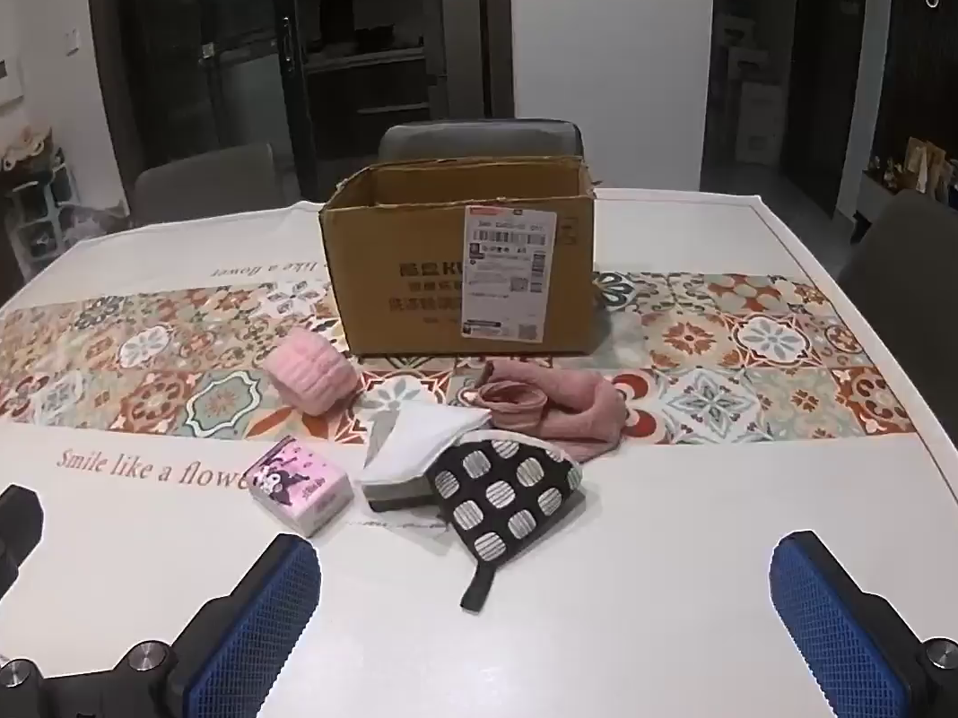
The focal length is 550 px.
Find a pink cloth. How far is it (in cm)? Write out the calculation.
Pixel: (572, 410)
Endpoints: (484, 374), (622, 431)
Size in pixels = √((622 - 484)² + (431 - 374)²) = 149 px
True size ≈ 11.5 cm
Distance from the camera = focal length × true size / size in pixels = 550 × 11.5 / 149 = 42.4 cm
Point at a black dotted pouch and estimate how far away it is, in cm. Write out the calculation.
Pixel: (502, 492)
Endpoints: (434, 462), (530, 544)
Size in pixels = √((530 - 434)² + (544 - 462)²) = 126 px
True size ≈ 8.1 cm
Distance from the camera = focal length × true size / size in pixels = 550 × 8.1 / 126 = 35.4 cm
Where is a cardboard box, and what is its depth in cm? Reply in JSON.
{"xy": [393, 225], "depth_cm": 43.3}
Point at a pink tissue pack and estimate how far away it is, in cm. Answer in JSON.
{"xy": [289, 480], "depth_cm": 36.0}
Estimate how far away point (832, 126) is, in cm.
261.9
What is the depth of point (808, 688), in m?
0.260
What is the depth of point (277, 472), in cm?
36.5
